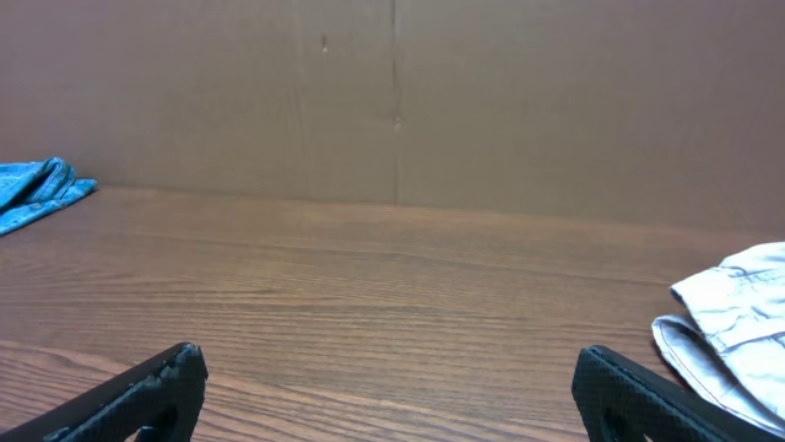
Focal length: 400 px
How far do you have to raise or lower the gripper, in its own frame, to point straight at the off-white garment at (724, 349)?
Move the gripper 138 mm down.

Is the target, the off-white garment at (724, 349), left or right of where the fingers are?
I'm going with right.

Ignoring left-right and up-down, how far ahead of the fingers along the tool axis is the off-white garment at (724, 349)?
About 156 mm, forward only.

